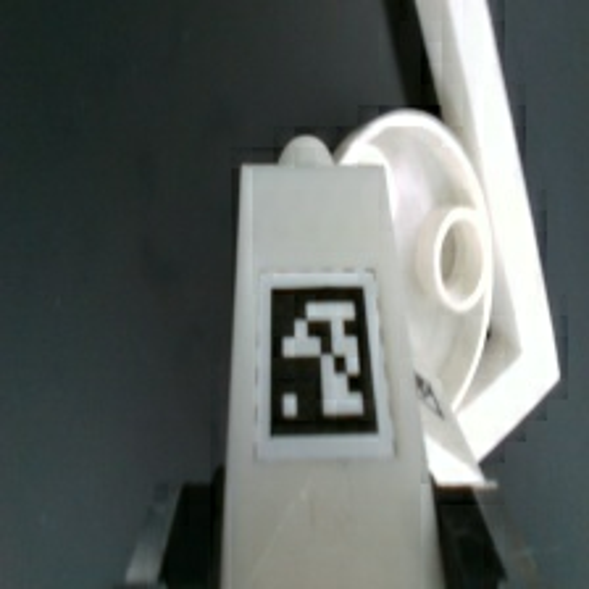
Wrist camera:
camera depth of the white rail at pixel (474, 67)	8.7 in
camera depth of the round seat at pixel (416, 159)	9.2 in
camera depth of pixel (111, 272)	8.8 in
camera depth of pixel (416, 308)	9.7 in
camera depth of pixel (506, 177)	8.9 in
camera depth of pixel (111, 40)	8.7 in
